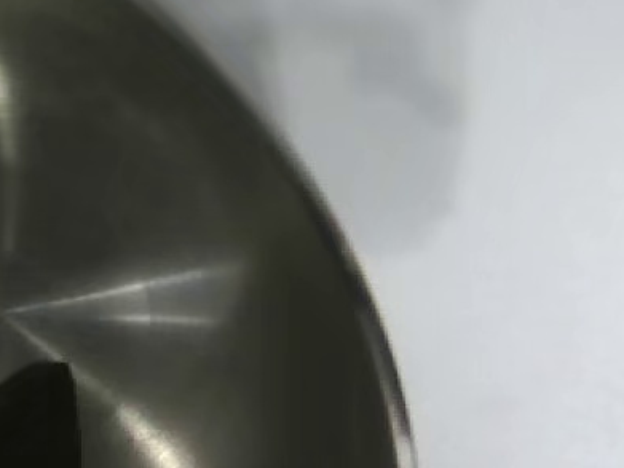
> Can you estimate how far the spot at (428,321) is from the spot at (438,401) (centimetres)? Tell me briefly.
The distance of the spot at (438,401) from the spot at (428,321) is about 2 centimetres.
> Need depth of the spot at (581,460) from the camera. Answer in centimetres. Tell me briefly.
Seen from the camera, the spot at (581,460) lies at a depth of 22 centimetres.
> Could you estimate how far the spot at (335,35) is from the camera (centimetres)? Tell me briefly.
Measured from the camera, the spot at (335,35) is 20 centimetres away.
